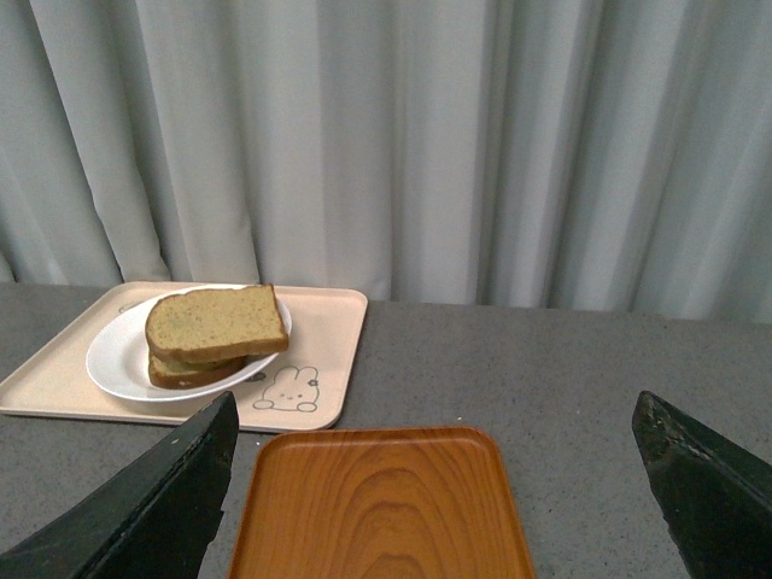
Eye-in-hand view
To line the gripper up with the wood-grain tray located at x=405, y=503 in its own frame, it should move 0.01 m to the right and 0.28 m down.
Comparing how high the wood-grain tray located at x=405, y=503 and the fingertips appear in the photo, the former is lower.
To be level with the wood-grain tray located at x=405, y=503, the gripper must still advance 0.18 m.
